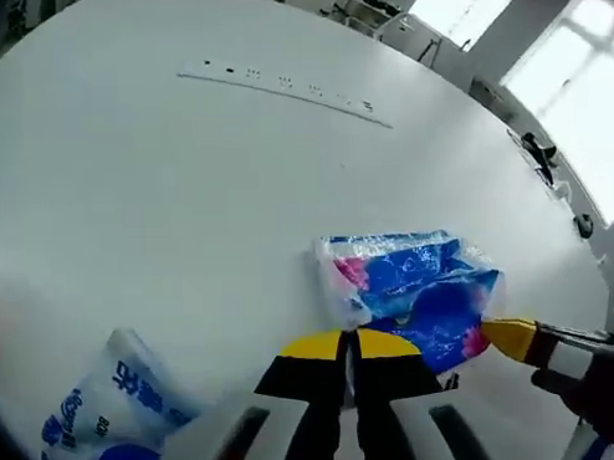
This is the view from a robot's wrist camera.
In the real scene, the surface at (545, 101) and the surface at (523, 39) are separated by 760 mm, point to point.
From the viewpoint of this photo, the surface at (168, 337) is 116 mm away.
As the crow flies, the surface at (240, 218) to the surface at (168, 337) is 90 mm.
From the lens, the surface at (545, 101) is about 1401 mm away.
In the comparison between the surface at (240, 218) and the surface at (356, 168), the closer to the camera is the surface at (240, 218).
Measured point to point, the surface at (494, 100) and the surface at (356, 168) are 2352 mm apart.
